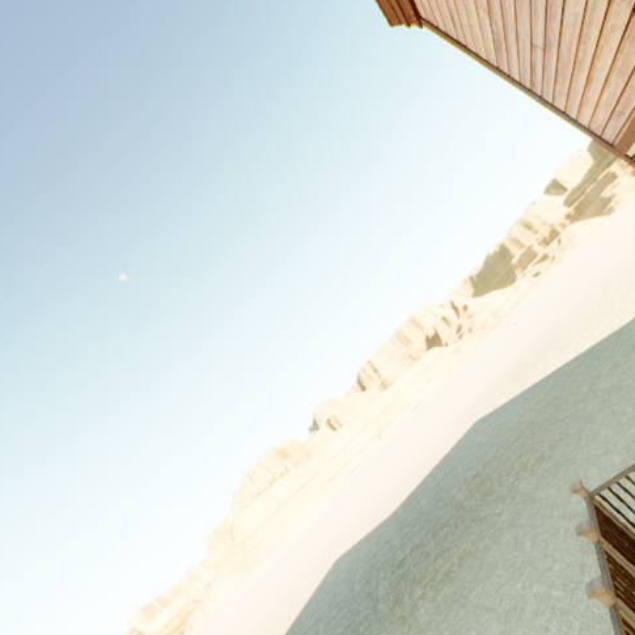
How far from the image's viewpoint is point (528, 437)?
40.8 feet

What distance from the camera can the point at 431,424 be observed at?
38595 millimetres

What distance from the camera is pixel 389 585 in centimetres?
1121

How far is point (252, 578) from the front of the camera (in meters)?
58.1

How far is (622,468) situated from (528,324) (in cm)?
4045

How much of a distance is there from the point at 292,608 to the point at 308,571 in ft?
19.3

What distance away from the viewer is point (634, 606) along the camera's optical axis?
12.4 ft

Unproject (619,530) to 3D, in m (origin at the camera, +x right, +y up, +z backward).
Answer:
(3.75, -2.67, -5.07)

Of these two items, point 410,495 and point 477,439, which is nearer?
point 477,439

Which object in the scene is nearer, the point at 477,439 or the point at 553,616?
the point at 553,616

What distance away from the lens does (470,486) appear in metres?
13.0

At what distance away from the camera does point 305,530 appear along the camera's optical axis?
2266 inches

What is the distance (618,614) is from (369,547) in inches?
607

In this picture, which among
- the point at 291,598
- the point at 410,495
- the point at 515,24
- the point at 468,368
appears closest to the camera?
the point at 515,24

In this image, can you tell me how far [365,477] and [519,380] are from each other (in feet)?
109

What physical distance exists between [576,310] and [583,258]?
3996cm

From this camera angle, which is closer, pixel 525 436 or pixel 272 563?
pixel 525 436

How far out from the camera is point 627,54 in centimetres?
332

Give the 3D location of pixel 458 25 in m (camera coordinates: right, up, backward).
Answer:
(1.62, 3.31, -5.16)

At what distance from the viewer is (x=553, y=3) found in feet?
11.3

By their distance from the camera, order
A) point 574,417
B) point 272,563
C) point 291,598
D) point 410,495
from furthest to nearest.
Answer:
point 272,563, point 291,598, point 410,495, point 574,417

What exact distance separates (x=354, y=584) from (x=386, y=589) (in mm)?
3694

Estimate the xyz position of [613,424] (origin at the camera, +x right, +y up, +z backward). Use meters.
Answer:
(6.14, -2.28, -8.69)
